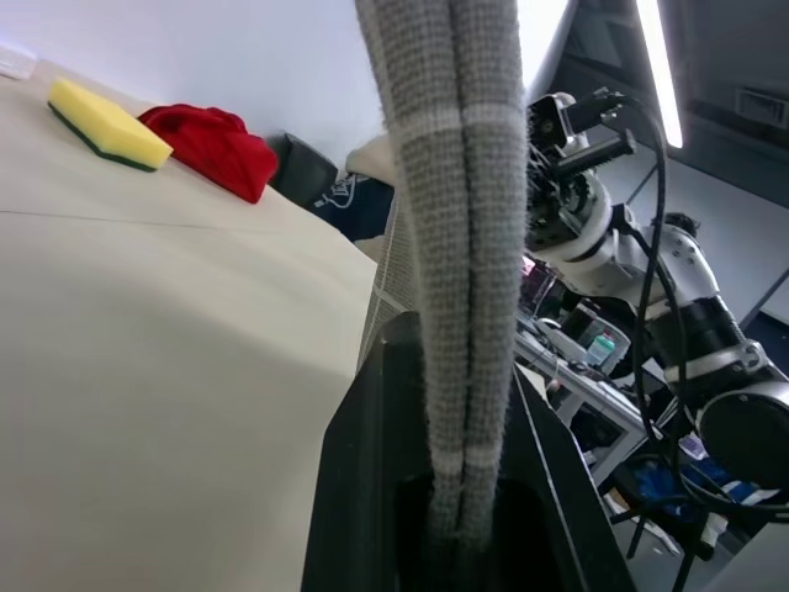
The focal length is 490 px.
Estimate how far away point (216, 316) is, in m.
0.29
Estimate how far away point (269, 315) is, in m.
0.34
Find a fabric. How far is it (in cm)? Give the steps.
Location: (210, 138)
Edge pixels: (156, 107), (271, 176)
Size in the image = √((271 − 156)² + (176 − 107)²) = 134 px
Real size ≈ 15.6 cm
Distance from the camera = focal length × real size ÷ size in the image = 490 × 15.6 ÷ 134 = 57.0 cm
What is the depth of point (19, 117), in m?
0.36
